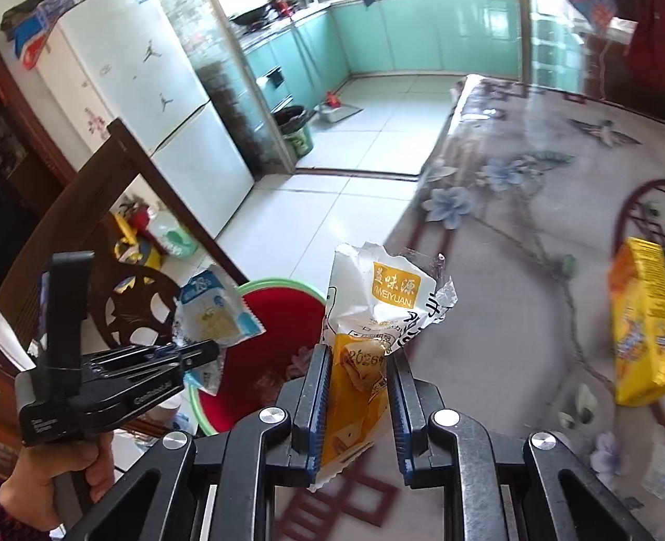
camera depth of the point at [339, 117]: 206.3 cm
the point at [580, 117] depth estimate: 37.4 cm
the point at [216, 275] → the point at [124, 351] length: 10.8 cm
the point at [606, 302] depth (from camera): 21.9 cm
deeper object, the point at [203, 419] vs the point at [626, 265]: the point at [203, 419]
the point at [216, 275] distance from lens: 27.1 cm
the point at [339, 117] to the point at [606, 302] dist: 215.5 cm
